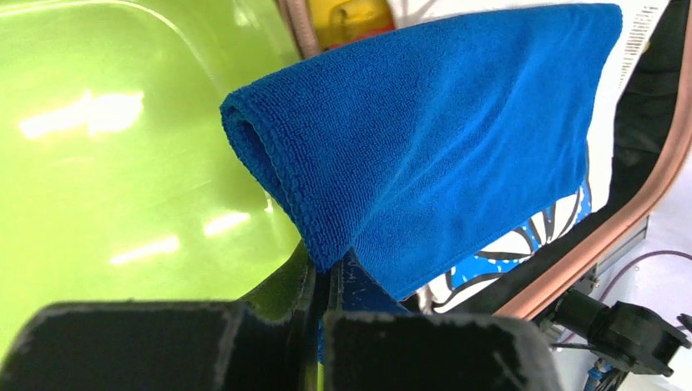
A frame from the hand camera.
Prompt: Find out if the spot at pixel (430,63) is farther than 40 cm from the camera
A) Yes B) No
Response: B

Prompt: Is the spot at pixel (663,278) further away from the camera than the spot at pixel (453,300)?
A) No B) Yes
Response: B

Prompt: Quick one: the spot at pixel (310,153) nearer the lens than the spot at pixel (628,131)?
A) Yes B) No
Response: A

